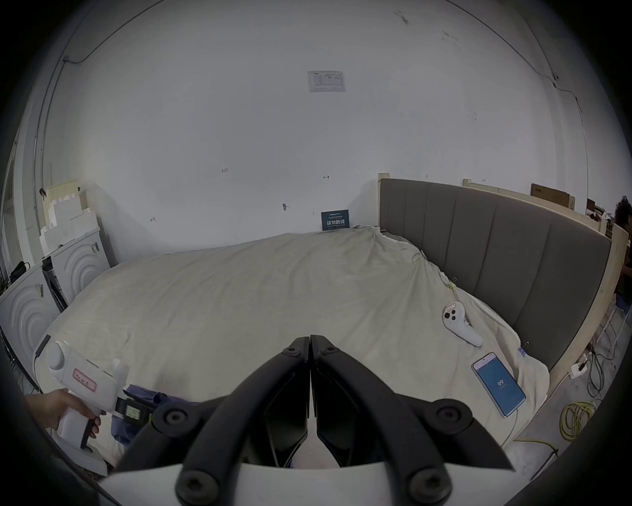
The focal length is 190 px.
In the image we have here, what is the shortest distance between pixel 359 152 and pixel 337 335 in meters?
1.07

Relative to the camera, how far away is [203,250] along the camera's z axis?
1.05 metres

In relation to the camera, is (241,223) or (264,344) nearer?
(264,344)

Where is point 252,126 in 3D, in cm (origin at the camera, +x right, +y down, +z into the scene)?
(-37.5, -75.1, 93.7)

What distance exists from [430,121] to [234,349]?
5.483 feet

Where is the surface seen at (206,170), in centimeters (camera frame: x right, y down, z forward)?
(-67.5, -51.5, 99.6)

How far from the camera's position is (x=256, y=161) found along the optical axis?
1.02m

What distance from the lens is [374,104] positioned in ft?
3.12

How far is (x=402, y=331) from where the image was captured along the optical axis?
393mm

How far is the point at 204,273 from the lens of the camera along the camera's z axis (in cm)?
75.0

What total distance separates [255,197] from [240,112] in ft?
1.80

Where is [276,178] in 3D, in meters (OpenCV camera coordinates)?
(-0.238, -0.443, 1.080)

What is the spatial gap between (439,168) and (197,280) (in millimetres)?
1648

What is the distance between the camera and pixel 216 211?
1.10 meters

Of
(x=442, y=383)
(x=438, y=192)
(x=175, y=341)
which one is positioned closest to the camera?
(x=442, y=383)

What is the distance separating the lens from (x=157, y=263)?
3.033 ft

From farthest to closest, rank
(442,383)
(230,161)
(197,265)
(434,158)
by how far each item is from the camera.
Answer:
(434,158)
(230,161)
(197,265)
(442,383)

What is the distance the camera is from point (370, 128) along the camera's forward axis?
1015 millimetres

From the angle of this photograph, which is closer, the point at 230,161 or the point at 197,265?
the point at 197,265

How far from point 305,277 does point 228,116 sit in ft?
3.46

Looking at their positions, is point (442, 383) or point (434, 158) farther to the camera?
point (434, 158)

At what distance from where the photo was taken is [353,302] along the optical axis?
0.51 meters

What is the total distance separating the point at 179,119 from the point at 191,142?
210 millimetres
